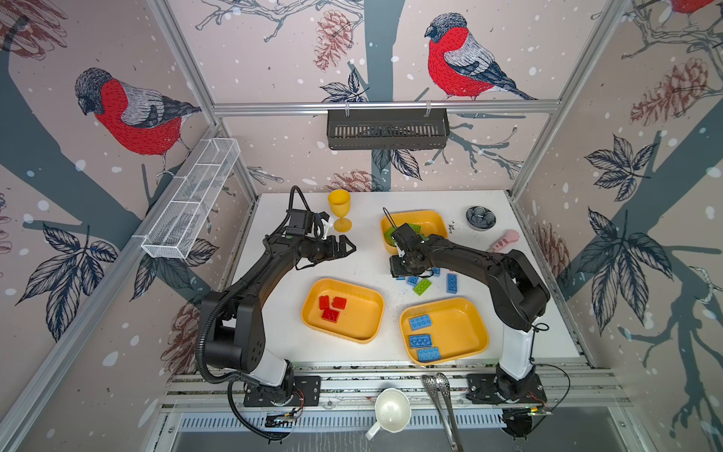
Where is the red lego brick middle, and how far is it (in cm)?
(339, 303), 90.2 cm
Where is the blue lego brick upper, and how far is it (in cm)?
(425, 340), 81.4 cm
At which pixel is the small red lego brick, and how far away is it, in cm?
(324, 301), 91.0 cm
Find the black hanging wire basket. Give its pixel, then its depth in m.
(346, 130), 0.972 m
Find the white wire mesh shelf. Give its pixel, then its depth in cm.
(220, 155), 94.9 cm
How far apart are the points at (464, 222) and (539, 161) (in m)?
0.392
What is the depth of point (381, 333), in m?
0.843
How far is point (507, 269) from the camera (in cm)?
55.7
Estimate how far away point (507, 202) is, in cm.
122.2
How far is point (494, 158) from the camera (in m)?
1.167
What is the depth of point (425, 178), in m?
1.242
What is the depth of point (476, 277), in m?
0.583
